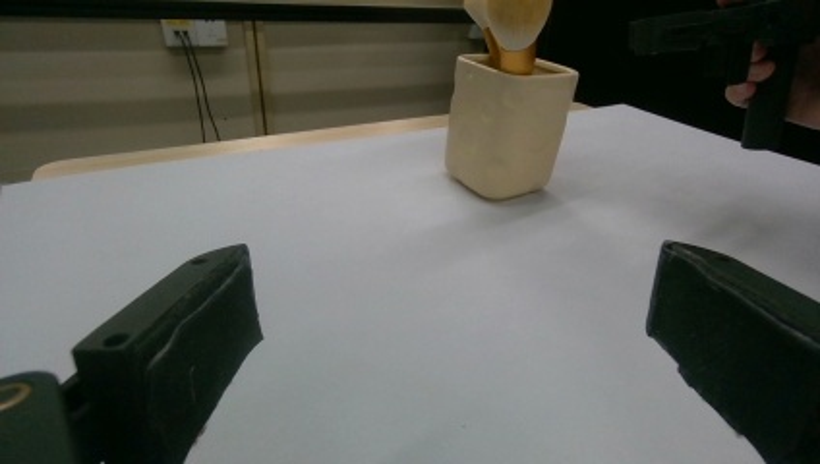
What's the cream square cup at x=507, y=109's width?
A: 3.8 in
B: 2.6 in
Answer:
A
Tell me how far it is between the cream square cup at x=507, y=109 and the brush at x=513, y=37.
A: 2.1 in
B: 1.2 in
Answer:
A
Camera-to-cream square cup at x=507, y=109 range?
A: 6.4 in
B: 12.6 in
Answer:
B
